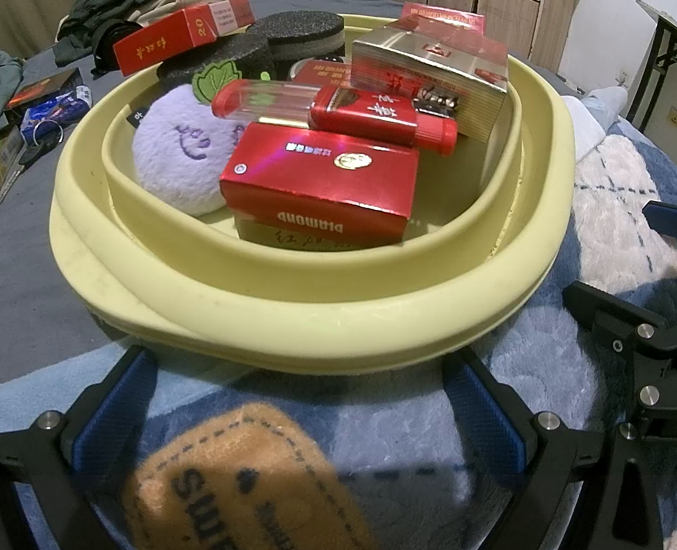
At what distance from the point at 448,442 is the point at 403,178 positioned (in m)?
0.081

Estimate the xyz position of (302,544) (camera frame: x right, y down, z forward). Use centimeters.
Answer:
(-0.8, 7.8, 7.4)

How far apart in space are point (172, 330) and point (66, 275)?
5.1 centimetres

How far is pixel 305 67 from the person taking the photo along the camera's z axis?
0.128 meters

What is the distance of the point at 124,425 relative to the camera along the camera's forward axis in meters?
0.077

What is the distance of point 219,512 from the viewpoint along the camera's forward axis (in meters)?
0.077

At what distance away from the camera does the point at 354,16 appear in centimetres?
20.8

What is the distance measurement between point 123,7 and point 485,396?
0.549 meters

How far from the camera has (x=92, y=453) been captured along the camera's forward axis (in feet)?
0.190

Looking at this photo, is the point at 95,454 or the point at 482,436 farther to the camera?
the point at 482,436

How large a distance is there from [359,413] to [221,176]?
0.082 meters

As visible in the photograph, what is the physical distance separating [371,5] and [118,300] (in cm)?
43.8

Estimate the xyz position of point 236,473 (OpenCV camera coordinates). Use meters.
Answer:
(-0.028, 0.060, 0.085)

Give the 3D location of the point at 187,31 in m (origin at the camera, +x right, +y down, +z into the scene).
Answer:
(-0.071, -0.120, 0.122)

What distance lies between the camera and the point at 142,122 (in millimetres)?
118

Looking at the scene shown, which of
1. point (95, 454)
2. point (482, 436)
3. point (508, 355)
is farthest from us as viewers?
point (508, 355)

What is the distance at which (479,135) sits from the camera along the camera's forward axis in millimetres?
105

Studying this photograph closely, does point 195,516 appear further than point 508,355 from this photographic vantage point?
No

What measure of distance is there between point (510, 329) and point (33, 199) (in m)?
0.270

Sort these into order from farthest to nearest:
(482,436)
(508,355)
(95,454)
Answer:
(508,355) > (482,436) > (95,454)

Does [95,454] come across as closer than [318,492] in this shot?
Yes

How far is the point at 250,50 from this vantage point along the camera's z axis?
0.465 ft

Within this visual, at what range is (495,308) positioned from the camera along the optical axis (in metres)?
0.079
